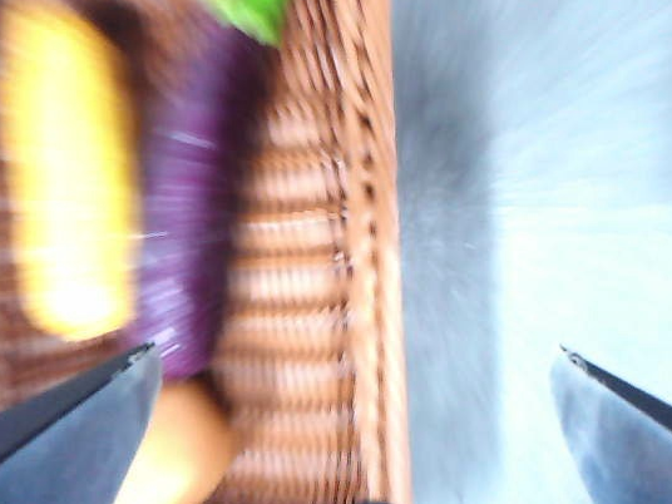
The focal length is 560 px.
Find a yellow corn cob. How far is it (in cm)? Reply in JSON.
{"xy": [65, 112], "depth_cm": 21.9}
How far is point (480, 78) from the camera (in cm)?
21.5
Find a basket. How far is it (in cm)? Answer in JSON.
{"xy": [311, 364], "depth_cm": 24.4}
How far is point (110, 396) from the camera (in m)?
0.089
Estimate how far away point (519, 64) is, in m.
0.210
